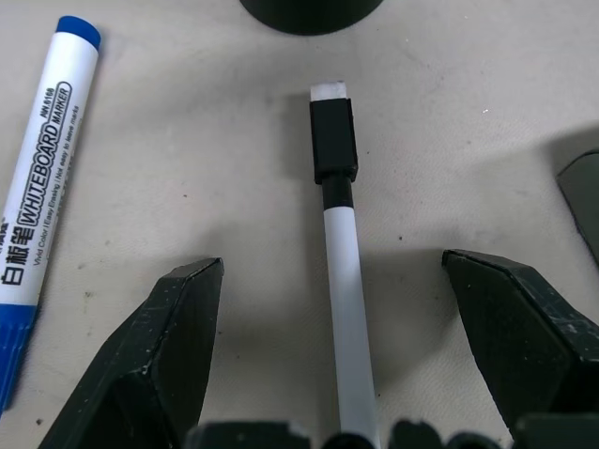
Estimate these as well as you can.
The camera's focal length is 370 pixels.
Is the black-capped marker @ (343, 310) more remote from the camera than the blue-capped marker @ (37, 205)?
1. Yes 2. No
2.
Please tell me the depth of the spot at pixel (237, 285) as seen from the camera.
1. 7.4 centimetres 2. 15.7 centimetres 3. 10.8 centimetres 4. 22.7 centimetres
3.
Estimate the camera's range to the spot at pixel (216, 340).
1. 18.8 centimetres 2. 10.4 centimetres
2.
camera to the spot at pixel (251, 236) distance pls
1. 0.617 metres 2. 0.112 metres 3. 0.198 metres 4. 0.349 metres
2.
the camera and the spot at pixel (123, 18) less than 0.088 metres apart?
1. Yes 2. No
2.
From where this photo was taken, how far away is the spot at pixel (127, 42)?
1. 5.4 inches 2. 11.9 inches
1.
